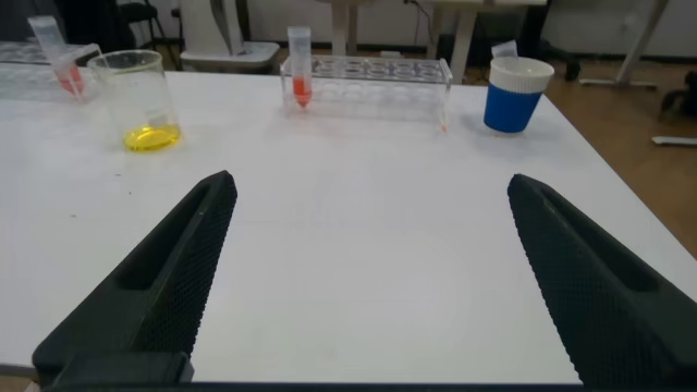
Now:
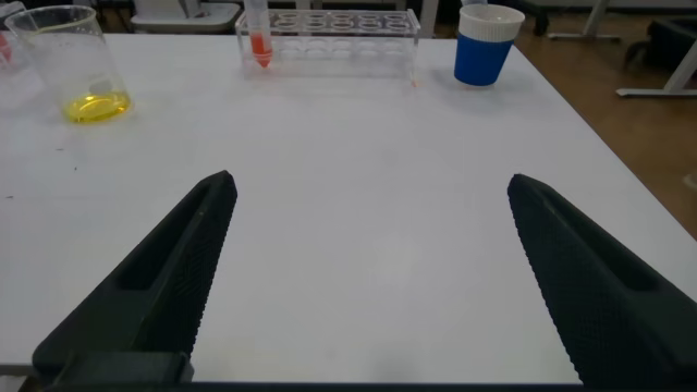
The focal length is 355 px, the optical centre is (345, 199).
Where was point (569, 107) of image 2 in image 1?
[598, 157]
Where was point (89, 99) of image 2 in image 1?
[145, 130]
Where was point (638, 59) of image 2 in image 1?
[675, 107]
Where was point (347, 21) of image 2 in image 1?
[383, 68]
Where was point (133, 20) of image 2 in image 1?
[182, 55]
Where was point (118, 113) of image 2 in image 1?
[169, 144]
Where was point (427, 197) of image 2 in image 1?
[454, 239]
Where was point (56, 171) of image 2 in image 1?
[112, 194]
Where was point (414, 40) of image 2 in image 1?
[446, 87]
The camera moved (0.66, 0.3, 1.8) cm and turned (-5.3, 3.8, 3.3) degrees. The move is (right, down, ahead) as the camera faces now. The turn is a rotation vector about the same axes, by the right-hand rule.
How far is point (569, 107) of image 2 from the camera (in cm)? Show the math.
Same point in image 1: (598, 157)
Lens distortion: small
Without the rotation = (598, 157) rotated by (5.3, -3.8, -3.3) degrees = (564, 112)
Disparity in x = 564 - 569 = -5 px, too small to triangulate
Estimated depth ≈ 44.9 cm
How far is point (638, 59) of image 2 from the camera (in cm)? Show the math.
Same point in image 1: (675, 107)
Lens distortion: small
Without the rotation = (675, 107) rotated by (5.3, -3.8, -3.3) degrees = (636, 59)
Disparity in x = 636 - 638 = -2 px, too small to triangulate
Estimated depth ≈ 242.9 cm
